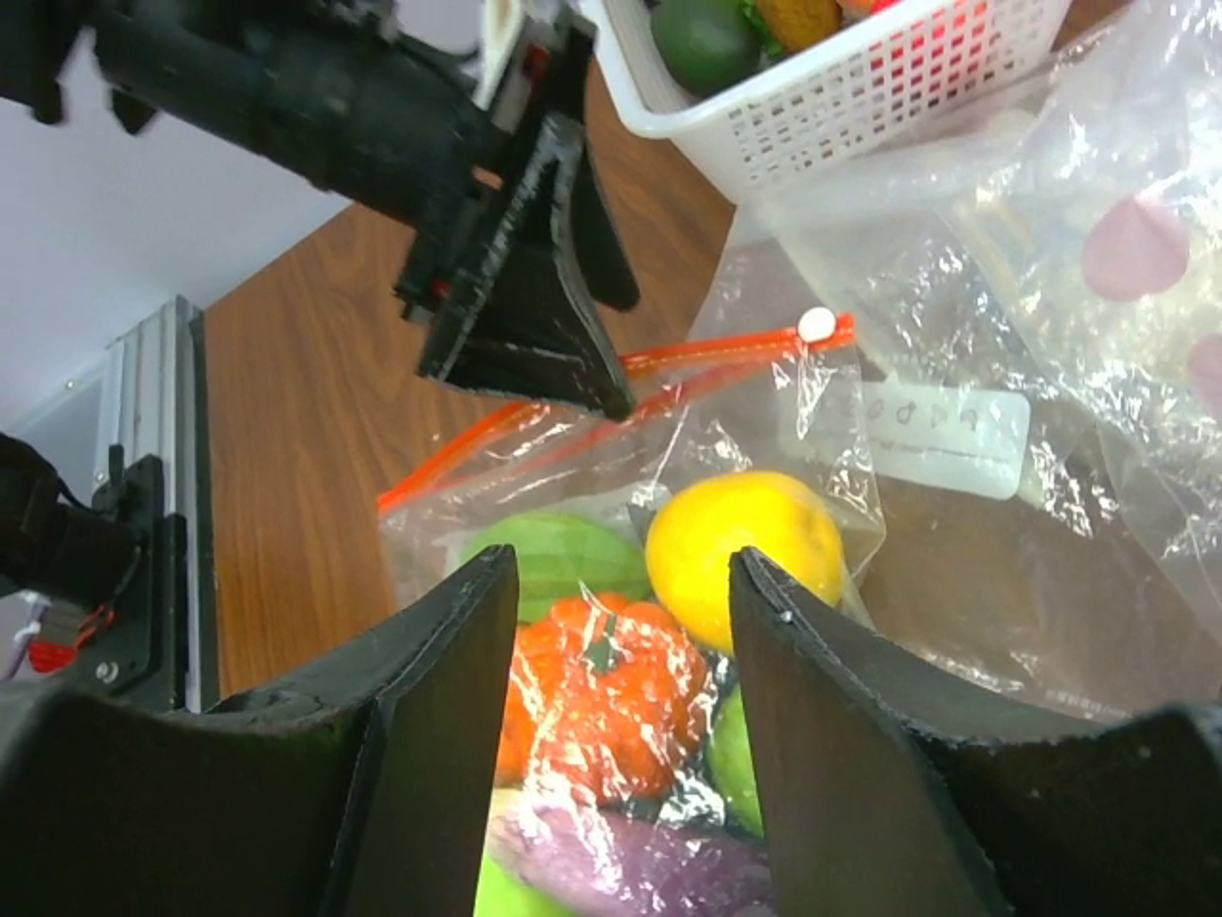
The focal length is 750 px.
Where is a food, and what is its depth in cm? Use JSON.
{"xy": [766, 511], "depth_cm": 29.2}
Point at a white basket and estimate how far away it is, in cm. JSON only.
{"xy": [919, 58], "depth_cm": 37.0}
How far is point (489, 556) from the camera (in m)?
0.133
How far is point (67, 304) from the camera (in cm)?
68.1
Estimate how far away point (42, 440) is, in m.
0.707
